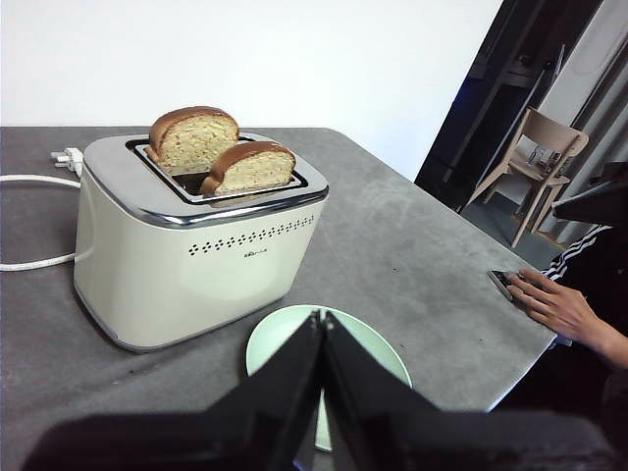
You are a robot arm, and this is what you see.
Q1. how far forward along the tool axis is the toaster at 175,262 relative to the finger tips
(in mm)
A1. Roughly 247 millimeters

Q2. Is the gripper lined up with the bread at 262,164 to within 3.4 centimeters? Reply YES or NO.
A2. NO

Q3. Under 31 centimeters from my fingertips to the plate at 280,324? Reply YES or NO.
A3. NO

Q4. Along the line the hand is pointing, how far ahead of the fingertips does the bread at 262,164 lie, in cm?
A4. Roughly 32.1 centimeters

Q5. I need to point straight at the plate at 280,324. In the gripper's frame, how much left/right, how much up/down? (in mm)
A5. 50 millimeters to the left and 221 millimeters down

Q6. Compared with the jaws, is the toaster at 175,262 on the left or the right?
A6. Left

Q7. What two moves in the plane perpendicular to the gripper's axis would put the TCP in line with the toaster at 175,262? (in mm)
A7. 129 millimeters to the left and 88 millimeters down

